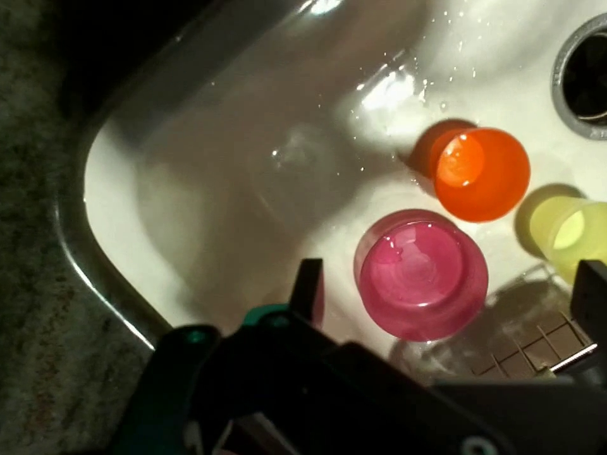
(1) width of the pink bowl at <422, 277> less than 0.3 m? (Y/N)
Solution: Y
(2) To bring the yellow cup at <589, 234> to the pink bowl at <422, 277>, is the motion to the right or to the left in the image?
Solution: Left
